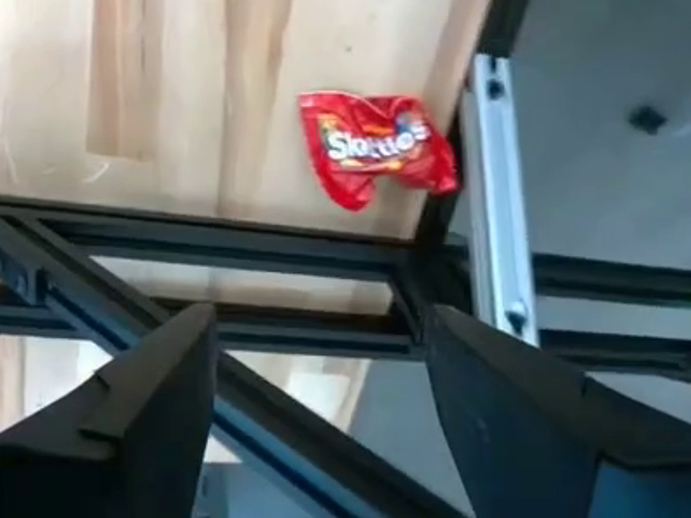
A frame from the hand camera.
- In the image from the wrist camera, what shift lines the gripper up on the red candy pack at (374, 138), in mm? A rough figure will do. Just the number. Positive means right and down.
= 41, -1
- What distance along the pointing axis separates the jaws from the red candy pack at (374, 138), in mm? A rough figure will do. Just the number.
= 189
